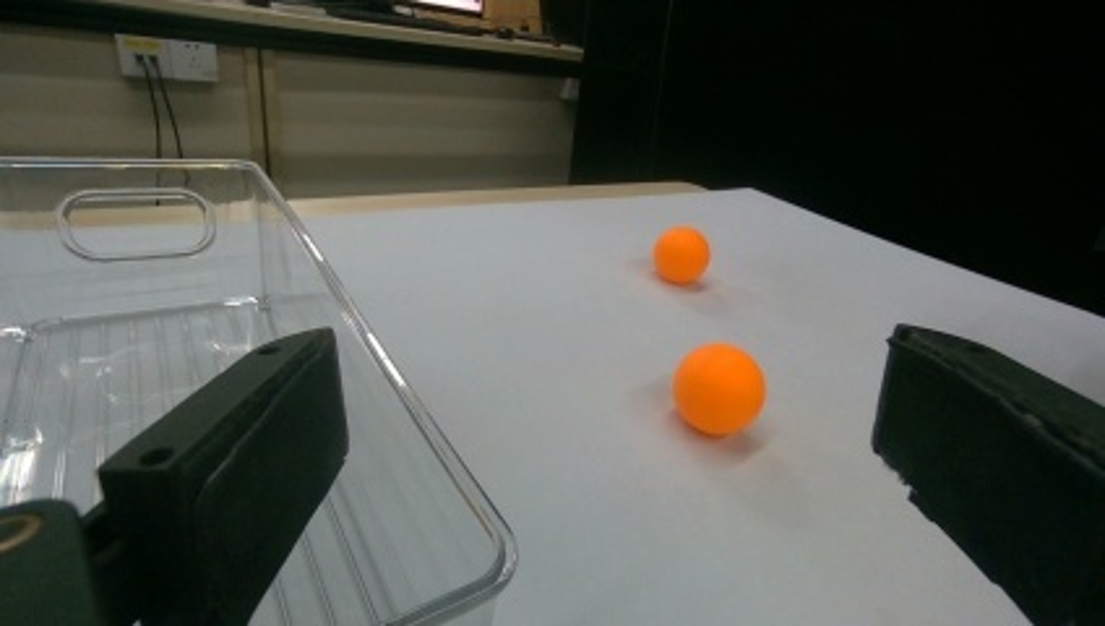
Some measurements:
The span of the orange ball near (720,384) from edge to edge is 38 mm.
